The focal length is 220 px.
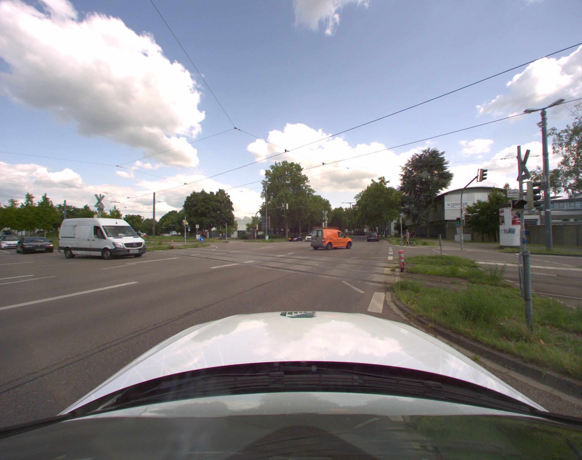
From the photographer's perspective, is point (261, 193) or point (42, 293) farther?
point (261, 193)

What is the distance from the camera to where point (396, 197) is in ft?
140

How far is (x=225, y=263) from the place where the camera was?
11079 mm

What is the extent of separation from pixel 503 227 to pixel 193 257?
26.8 metres

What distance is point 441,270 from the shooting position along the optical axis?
7753mm

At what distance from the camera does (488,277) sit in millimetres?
6684

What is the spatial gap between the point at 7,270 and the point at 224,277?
406 inches

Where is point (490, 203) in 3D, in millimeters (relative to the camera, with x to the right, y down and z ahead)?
(25961, -3296, 28849)

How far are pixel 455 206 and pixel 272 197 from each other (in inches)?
1492

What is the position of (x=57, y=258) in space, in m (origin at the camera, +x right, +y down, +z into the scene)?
(-15.90, 1.95, 14.58)

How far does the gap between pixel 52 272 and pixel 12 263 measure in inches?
292

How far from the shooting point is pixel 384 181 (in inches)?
1733

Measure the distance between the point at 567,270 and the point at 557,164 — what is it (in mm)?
21764

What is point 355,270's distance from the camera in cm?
880

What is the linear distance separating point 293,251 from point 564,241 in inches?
1218

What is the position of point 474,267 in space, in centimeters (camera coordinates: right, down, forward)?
(747, 161, 907)

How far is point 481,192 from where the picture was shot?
3959 cm

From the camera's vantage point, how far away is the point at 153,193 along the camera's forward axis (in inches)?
2106

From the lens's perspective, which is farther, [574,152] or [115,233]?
[574,152]

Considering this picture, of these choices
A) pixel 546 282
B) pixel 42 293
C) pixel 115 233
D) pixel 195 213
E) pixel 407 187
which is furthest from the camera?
pixel 195 213

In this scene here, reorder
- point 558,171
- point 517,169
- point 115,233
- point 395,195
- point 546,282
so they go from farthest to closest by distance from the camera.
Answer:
point 395,195 > point 558,171 > point 115,233 > point 517,169 > point 546,282

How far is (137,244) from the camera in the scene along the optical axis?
1393 cm

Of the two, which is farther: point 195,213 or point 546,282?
point 195,213
